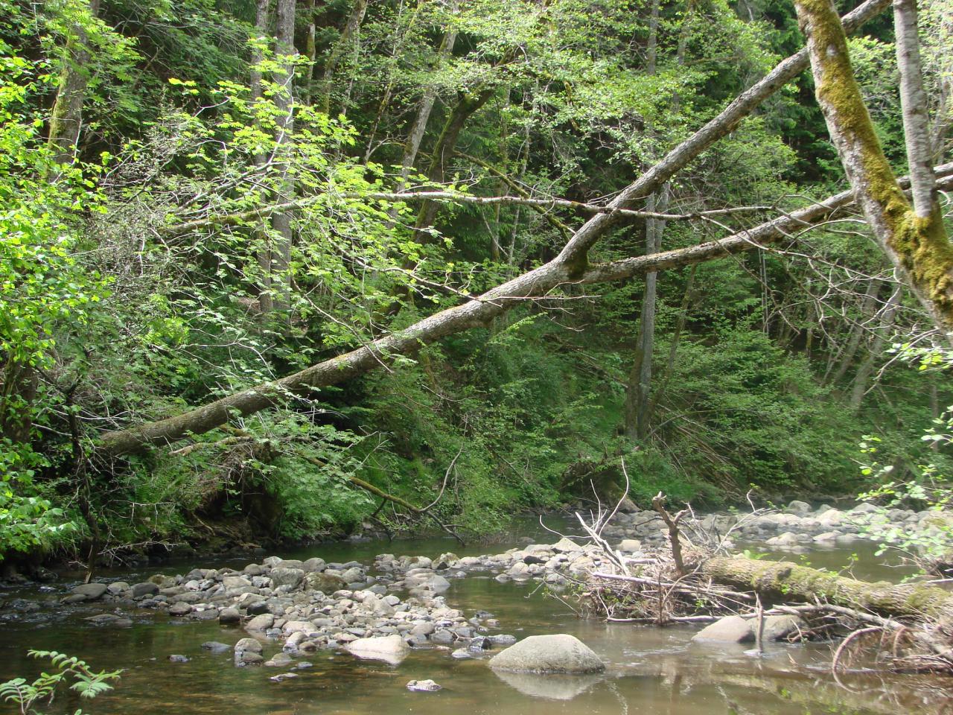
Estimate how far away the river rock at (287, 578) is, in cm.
768.0
